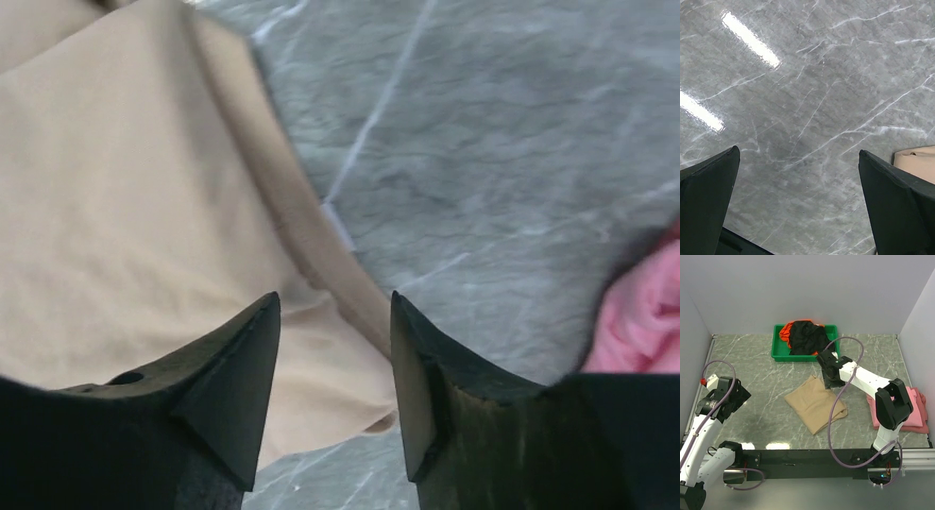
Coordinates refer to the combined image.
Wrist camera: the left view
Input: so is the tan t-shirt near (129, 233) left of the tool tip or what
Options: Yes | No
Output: Yes
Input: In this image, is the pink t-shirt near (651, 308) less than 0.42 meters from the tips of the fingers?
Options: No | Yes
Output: Yes
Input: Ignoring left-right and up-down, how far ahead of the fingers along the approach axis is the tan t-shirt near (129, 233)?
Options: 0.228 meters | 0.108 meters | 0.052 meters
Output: 0.052 meters
